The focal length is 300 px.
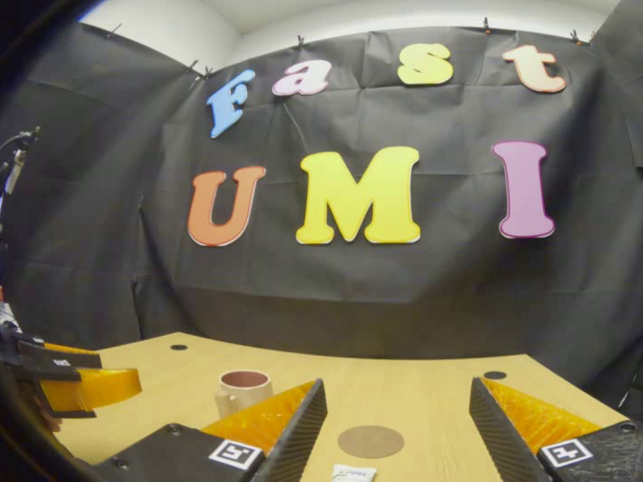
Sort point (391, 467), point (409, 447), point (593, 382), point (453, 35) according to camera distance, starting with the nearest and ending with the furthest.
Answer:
point (391, 467) < point (409, 447) < point (593, 382) < point (453, 35)

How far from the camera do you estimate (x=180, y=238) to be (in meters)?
1.069

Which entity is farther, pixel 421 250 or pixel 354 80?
pixel 354 80

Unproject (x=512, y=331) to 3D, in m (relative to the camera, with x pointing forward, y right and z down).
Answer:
(0.598, 0.475, 0.268)

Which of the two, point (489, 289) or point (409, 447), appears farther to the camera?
point (489, 289)

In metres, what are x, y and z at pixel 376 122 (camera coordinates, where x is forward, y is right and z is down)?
(0.870, 0.155, -0.440)

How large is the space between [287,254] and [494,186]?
616 millimetres

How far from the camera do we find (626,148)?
470 millimetres

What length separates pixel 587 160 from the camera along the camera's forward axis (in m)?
0.531

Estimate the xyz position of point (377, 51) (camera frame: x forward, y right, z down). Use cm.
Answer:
(94.9, 15.6, -88.6)

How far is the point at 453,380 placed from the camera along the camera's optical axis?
51.0cm

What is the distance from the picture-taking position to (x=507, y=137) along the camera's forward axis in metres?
0.657

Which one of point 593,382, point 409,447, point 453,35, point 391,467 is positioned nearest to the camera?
point 391,467

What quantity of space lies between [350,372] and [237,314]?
43.8 centimetres

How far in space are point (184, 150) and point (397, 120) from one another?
966mm

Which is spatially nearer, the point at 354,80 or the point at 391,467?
the point at 391,467

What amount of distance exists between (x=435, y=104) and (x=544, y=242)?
598 mm

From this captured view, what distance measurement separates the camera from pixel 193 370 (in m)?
0.601

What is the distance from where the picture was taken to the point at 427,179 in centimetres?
74.1

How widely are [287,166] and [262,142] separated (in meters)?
0.191

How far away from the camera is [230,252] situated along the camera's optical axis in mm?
947

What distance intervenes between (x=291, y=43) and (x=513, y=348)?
1818 millimetres

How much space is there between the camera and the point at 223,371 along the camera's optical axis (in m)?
0.619
